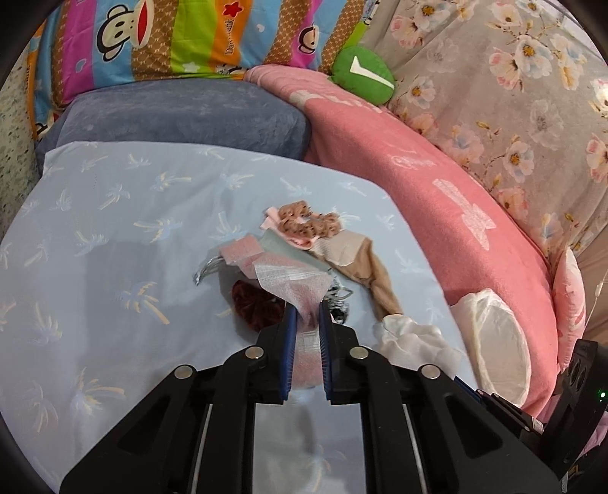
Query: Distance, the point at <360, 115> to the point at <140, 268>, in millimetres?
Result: Looks like 733mm.
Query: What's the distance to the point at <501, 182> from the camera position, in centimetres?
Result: Estimated at 75.3cm.
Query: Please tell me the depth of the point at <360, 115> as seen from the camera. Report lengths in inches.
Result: Somewhere near 25.9in.
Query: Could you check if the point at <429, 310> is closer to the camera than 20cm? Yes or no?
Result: No.
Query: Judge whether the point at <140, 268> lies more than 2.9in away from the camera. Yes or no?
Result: Yes.
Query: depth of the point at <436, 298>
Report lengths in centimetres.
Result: 30.8cm.
